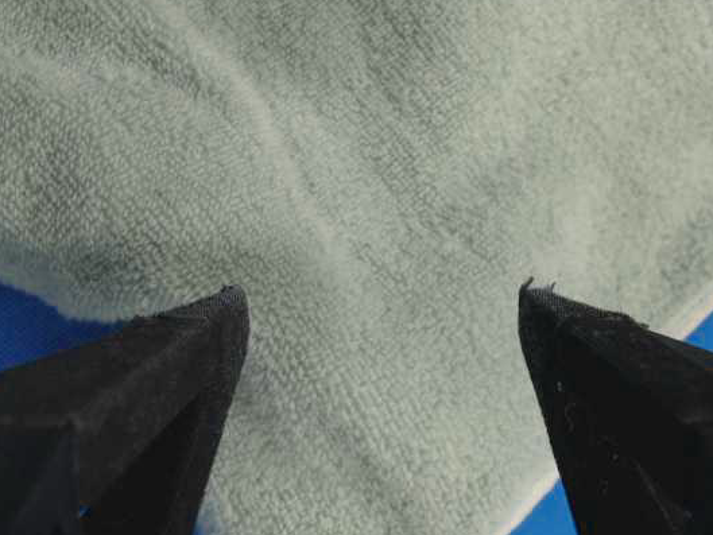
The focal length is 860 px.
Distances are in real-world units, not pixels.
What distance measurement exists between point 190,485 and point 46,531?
0.045 m

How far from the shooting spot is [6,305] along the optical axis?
242mm

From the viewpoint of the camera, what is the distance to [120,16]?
9.72 inches

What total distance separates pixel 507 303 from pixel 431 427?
0.049 m

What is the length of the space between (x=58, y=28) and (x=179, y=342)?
0.519 feet

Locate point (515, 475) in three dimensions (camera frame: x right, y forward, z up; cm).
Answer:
(4.5, 24.2, -5.9)

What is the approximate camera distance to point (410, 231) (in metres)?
0.260

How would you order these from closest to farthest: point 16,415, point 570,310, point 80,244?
point 16,415 < point 570,310 < point 80,244

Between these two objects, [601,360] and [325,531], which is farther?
[325,531]

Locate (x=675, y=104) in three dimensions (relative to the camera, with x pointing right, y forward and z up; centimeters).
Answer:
(11.5, 30.8, 5.9)

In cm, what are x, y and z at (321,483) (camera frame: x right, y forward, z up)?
(-0.9, 22.7, -5.7)

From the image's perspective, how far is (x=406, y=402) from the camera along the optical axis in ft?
0.748

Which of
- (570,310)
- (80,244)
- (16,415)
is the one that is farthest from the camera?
(80,244)

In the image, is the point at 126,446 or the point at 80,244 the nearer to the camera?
the point at 126,446

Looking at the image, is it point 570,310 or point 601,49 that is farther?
point 601,49

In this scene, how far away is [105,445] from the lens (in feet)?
0.307

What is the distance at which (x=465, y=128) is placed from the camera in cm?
27.6

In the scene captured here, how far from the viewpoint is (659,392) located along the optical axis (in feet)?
0.342

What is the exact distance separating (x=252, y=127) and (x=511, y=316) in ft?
0.309

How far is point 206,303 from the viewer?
146mm

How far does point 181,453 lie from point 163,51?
14.8 centimetres

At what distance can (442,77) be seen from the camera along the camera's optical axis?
0.905 feet

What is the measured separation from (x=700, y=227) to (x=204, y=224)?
0.591 ft
